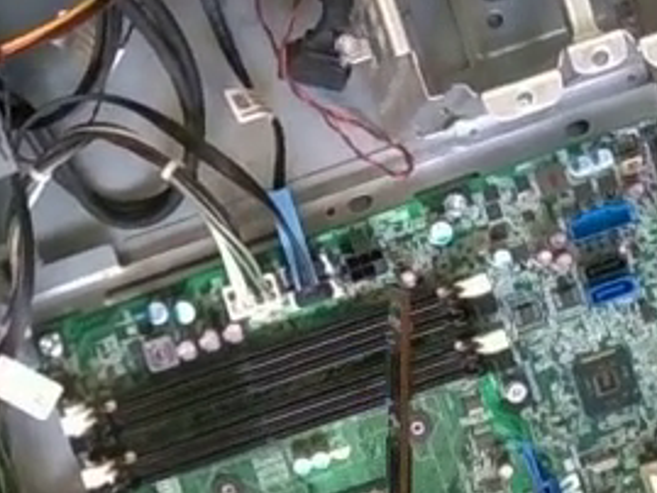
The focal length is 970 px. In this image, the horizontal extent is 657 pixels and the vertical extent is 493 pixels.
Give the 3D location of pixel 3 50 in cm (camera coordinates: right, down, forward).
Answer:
(-9.8, -5.9, 29.9)

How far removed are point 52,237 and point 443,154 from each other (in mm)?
149

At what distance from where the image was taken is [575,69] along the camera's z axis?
0.209m

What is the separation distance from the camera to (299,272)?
332 mm

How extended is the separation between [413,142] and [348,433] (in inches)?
4.31

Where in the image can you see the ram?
[401, 491]

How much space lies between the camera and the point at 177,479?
0.357 metres

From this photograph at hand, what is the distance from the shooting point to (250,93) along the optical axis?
350mm

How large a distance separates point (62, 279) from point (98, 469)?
0.072 m

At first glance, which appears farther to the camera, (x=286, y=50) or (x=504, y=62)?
(x=504, y=62)

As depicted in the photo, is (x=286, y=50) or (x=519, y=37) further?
(x=519, y=37)

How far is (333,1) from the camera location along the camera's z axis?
276 mm

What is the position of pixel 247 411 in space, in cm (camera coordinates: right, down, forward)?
(-2.9, 6.1, 35.0)

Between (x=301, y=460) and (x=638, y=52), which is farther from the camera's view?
(x=301, y=460)

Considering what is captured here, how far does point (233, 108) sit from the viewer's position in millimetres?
343

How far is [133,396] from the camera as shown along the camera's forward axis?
350 millimetres

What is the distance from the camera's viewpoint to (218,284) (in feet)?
1.159

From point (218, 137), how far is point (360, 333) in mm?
88
